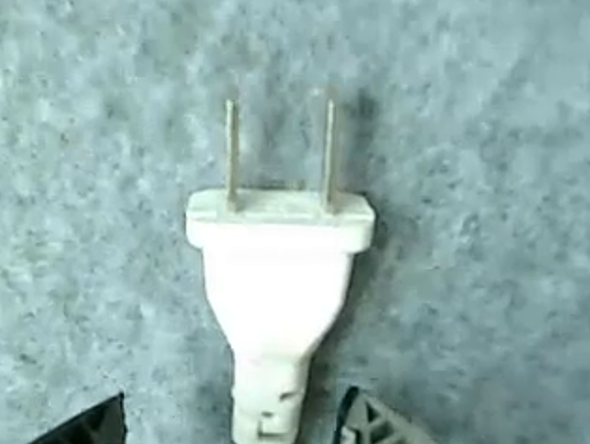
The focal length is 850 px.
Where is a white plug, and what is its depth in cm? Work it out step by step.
Position in the image: (277, 249)
Opposite edges: (189, 237), (344, 296)
Size in pixels = √((344 − 189)² + (296 − 237)²) = 166 px
Actual size ≈ 2.4 cm
Depth = focal length × actual size ÷ size in pixels = 850 × 2.4 ÷ 166 = 12.3 cm
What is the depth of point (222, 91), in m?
0.121
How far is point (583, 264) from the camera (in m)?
0.122
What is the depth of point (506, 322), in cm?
12.8
